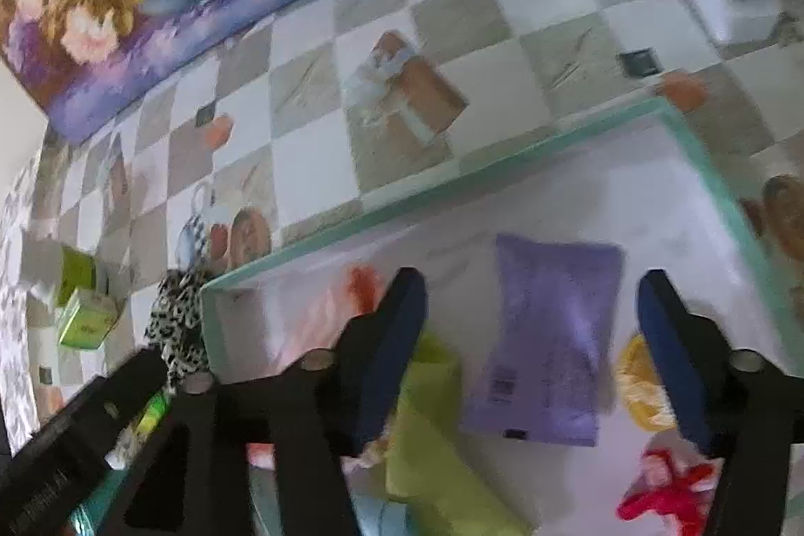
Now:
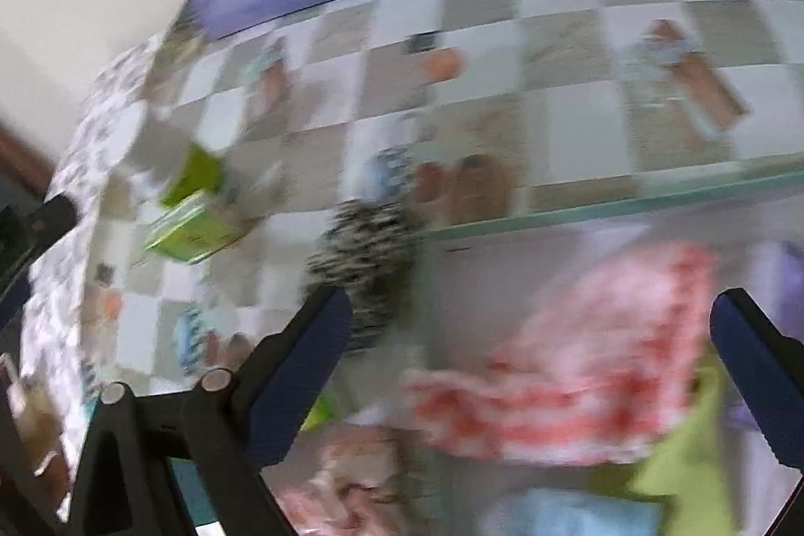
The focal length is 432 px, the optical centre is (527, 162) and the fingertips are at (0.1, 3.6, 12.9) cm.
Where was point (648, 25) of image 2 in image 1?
[376, 42]
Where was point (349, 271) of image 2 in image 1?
[161, 331]
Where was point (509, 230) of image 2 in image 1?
[258, 273]
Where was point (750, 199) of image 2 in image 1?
[465, 196]
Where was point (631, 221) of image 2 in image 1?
[351, 245]
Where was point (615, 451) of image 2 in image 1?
[360, 458]
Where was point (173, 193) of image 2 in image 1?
[60, 296]
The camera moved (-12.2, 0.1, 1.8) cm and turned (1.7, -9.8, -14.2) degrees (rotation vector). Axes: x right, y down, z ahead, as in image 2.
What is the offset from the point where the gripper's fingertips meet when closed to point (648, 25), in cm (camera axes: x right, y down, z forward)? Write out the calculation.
In image 1: (376, 42)
Lens distortion: too large to triangulate
Depth by eye ~ 29.0 cm
Right of the camera ~ 8.7 cm
Down from the camera ~ -9.8 cm
Offset = (right, down, depth) - fingertips = (8.7, -9.8, 29.0) - (0.1, 3.6, 12.9) = (8.6, -13.4, 16.1) cm
Would the fingertips close on that exact spot? no
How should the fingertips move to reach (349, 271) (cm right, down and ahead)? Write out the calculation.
In image 1: (161, 331)
Lens distortion: too large to triangulate
Depth by eye ~ 20.1 cm
Right of the camera ~ -9.0 cm
Down from the camera ~ 5.5 cm
Offset = (right, down, depth) - fingertips = (-9.0, 5.5, 20.1) - (0.1, 3.6, 12.9) = (-9.1, 1.9, 7.2) cm
Would the fingertips close on that exact spot? no
